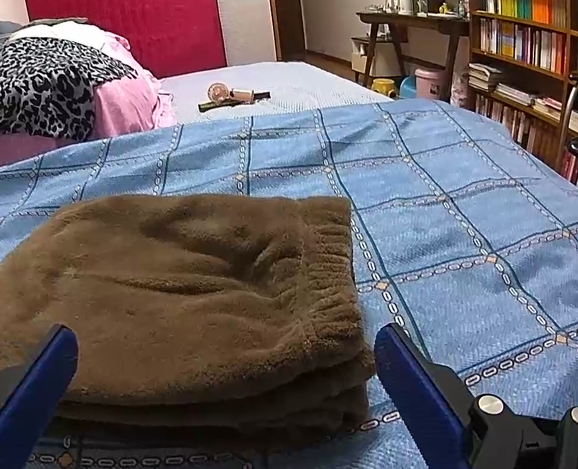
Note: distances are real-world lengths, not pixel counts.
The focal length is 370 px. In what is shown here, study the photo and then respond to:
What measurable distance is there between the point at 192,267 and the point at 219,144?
361 mm

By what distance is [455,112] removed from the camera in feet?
2.226

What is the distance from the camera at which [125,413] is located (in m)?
0.183

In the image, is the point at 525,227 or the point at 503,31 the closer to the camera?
the point at 525,227

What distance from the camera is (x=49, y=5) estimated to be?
242.0 cm

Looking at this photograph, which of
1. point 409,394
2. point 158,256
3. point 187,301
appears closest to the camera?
point 409,394

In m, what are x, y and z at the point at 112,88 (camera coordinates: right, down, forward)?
(-0.524, -0.451, 0.975)

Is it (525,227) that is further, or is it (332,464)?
(525,227)

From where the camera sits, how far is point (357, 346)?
0.198 m

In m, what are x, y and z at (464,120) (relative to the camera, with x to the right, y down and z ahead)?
(0.350, -0.215, 0.644)

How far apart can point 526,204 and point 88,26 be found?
2383 millimetres

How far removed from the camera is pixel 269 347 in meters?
0.197

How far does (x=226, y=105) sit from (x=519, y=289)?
1.454 metres

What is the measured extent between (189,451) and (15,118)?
3.503 feet

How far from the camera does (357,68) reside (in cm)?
342.5

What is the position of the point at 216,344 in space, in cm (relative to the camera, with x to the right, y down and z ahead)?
(-3.9, 6.2, 19.9)

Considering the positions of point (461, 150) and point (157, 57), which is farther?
point (157, 57)

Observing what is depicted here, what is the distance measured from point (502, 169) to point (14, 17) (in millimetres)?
3570

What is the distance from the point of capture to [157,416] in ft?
0.604

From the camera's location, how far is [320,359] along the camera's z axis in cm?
19.0

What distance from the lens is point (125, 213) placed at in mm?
308

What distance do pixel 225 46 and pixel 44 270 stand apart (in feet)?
11.915

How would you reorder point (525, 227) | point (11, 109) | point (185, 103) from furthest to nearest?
point (185, 103) > point (11, 109) > point (525, 227)
